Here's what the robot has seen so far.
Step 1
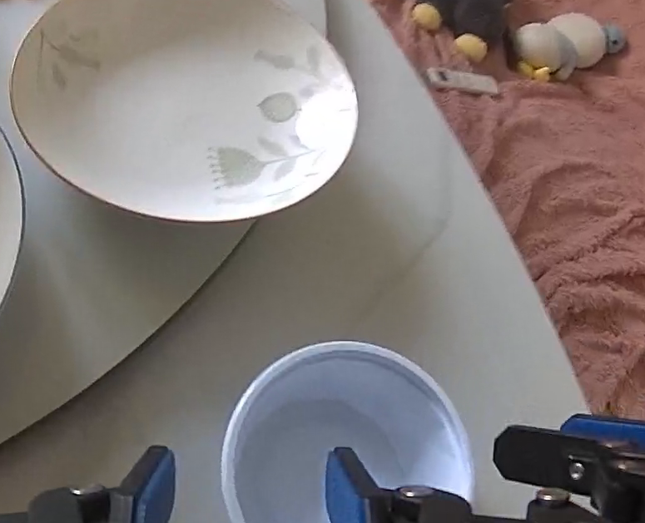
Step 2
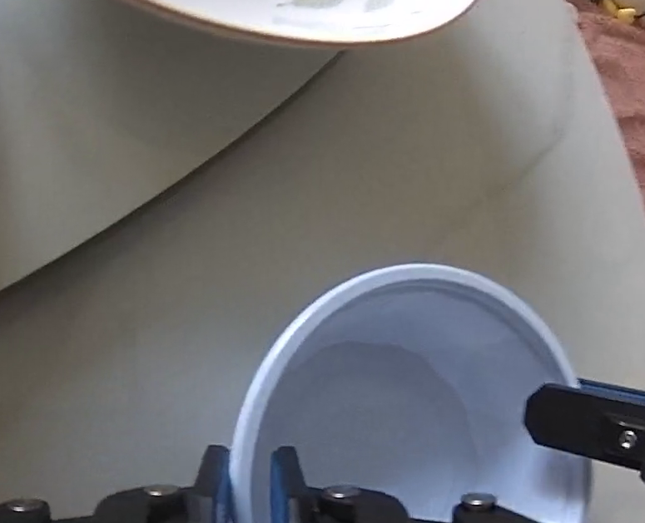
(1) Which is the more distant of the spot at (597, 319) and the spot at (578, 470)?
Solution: spot at (597, 319)
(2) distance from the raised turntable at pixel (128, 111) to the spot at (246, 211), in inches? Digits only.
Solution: 2.0
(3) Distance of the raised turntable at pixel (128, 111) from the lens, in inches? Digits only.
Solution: 7.3
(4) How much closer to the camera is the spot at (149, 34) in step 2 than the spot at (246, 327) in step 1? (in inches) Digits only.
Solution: 5.2
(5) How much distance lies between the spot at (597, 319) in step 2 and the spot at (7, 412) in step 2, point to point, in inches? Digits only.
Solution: 9.3
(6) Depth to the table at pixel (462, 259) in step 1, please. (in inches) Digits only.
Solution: 15.8
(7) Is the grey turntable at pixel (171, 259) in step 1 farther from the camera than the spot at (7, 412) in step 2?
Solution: Yes
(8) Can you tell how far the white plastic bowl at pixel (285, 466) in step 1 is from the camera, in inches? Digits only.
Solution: 11.8
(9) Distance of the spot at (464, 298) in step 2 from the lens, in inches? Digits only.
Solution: 7.3
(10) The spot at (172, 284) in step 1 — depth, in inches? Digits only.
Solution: 12.0
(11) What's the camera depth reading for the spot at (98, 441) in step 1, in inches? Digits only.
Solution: 10.7
